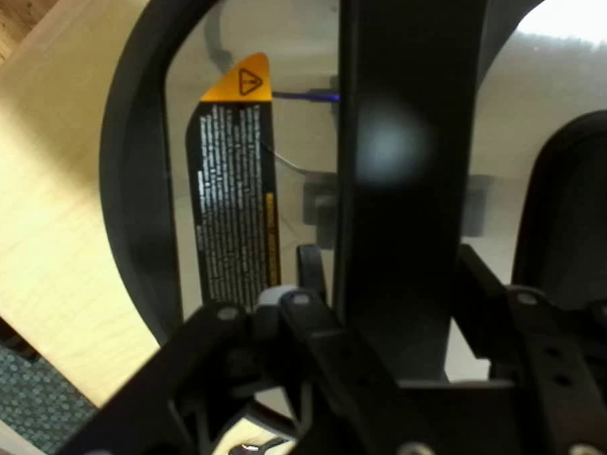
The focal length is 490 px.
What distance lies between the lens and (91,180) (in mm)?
486

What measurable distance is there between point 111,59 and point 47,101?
0.08m

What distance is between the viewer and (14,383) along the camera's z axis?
93.6 centimetres

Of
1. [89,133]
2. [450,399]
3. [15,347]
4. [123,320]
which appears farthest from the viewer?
[15,347]

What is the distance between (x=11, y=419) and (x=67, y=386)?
0.16 m

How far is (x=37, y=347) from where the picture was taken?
1.811ft

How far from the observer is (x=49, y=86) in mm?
460

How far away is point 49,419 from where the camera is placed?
960 mm

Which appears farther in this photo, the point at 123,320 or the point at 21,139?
the point at 123,320

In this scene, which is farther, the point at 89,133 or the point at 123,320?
the point at 123,320

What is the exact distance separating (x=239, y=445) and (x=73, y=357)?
219mm

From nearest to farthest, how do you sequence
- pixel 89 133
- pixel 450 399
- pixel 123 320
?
1. pixel 450 399
2. pixel 89 133
3. pixel 123 320

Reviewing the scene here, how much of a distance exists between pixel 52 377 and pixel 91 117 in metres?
0.66

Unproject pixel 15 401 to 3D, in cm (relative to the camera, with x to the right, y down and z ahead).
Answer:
(-56.5, 34.1, 95.1)

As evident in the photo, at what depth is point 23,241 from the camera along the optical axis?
20.17 inches

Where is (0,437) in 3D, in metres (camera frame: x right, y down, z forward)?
(-0.646, 0.448, 1.034)

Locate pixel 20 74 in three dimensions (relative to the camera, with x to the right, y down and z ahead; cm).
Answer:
(-26.7, -14.5, 46.0)

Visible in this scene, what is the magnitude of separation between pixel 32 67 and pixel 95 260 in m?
0.20

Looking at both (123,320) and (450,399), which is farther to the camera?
(123,320)

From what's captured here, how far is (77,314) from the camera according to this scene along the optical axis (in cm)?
53.5

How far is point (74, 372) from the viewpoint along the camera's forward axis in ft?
1.83

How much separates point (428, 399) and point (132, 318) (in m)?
0.49

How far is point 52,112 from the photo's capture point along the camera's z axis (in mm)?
468
